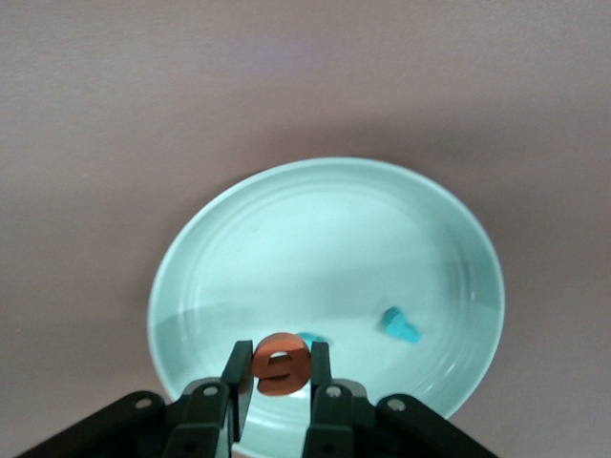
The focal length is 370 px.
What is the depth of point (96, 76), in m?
0.181
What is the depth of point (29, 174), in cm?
19.3
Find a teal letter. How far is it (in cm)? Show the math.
Pixel: (401, 326)
Edges: (382, 315), (420, 336)
Apparent size = √((420 - 382)² + (336 - 315)²) = 43 px
Actual size ≈ 2.8 cm
Depth = focal length · actual size / apparent size = 370 · 2.8 / 43 = 24.1 cm
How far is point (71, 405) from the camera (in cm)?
24.1
